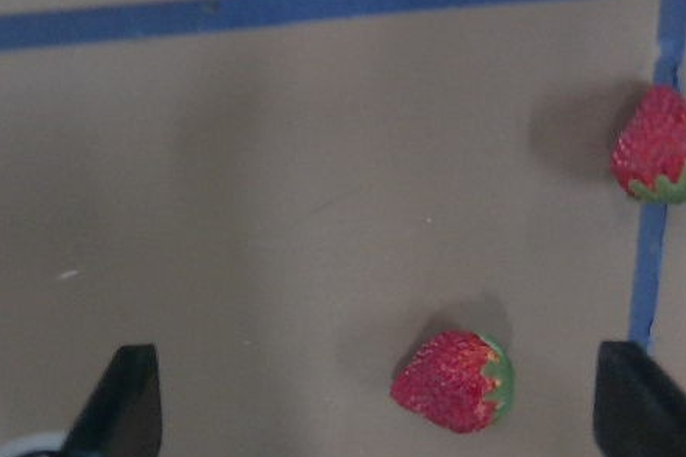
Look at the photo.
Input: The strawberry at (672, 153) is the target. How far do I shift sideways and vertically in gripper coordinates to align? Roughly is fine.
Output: Move 9 cm right and 4 cm up.
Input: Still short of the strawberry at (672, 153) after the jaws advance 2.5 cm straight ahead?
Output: Yep
